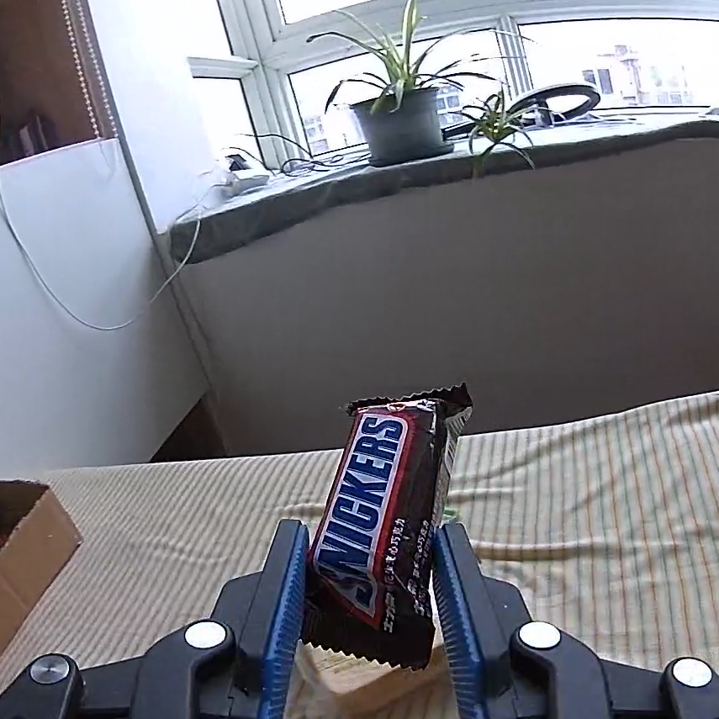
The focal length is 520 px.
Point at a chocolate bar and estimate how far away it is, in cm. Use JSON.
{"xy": [368, 600], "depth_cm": 10.4}
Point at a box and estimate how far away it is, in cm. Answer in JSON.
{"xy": [8, 505], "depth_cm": 45.6}
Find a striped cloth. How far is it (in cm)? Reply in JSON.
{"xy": [672, 528], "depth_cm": 28.5}
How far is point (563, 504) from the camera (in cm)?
33.6
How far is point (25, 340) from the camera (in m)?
0.586
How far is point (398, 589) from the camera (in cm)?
10.3
